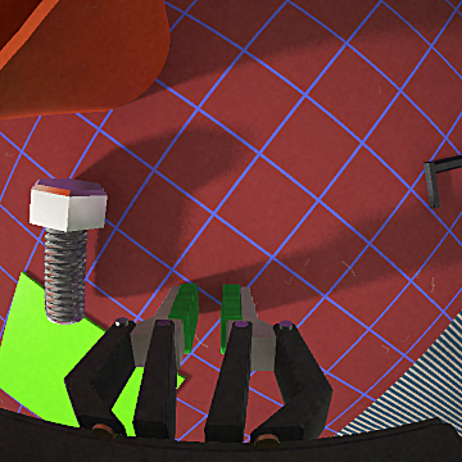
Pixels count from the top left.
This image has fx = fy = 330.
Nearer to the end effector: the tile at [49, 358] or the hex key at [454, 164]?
The tile
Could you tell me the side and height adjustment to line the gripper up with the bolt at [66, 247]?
Left by 0.058 meters, up by 0.030 meters
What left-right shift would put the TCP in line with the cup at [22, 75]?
Left by 0.027 meters
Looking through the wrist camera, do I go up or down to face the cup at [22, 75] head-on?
Up
